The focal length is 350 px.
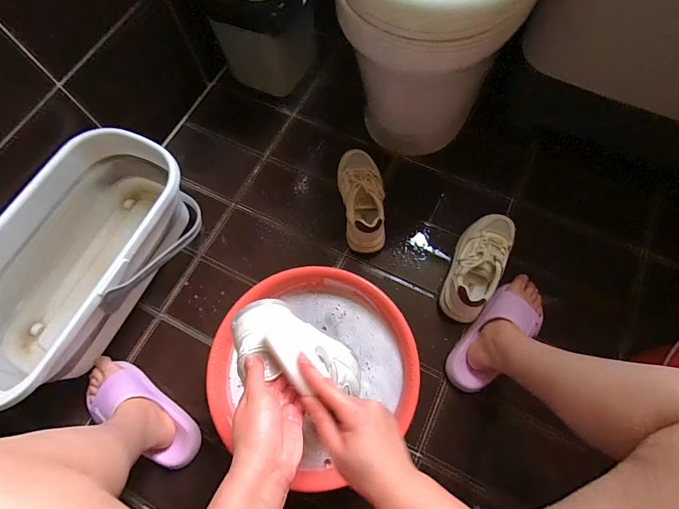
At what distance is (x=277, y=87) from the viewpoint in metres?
0.952

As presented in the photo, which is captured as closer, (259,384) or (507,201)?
(259,384)

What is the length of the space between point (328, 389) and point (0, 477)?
0.901 feet

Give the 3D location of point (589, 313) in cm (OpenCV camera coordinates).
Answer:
(55.6, 13.1, 78.2)

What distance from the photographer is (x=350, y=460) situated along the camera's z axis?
1.099 ft

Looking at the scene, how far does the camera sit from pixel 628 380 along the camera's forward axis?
402mm

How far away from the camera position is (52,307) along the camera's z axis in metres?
0.739

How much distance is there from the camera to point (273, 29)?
2.444 ft

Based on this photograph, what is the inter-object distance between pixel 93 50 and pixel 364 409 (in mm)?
810

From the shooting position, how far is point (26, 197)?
66.9 centimetres

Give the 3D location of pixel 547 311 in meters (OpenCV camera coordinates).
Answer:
(0.510, 0.139, 0.861)

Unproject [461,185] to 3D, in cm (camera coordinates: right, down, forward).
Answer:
(33.3, -18.8, 96.1)

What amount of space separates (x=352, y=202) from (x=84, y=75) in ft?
1.895

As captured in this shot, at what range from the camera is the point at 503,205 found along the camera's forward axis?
88.5 centimetres

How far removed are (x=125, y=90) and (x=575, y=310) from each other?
1.127 metres

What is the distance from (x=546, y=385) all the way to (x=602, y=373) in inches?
3.81

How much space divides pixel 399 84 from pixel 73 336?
742mm

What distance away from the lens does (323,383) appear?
1.194ft

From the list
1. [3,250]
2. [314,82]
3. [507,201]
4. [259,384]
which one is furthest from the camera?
[314,82]

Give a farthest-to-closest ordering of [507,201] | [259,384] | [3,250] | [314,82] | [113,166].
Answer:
1. [314,82]
2. [507,201]
3. [113,166]
4. [3,250]
5. [259,384]

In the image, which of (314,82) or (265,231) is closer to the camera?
(265,231)

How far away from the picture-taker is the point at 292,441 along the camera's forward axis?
33.7 centimetres

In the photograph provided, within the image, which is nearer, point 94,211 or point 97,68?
point 97,68
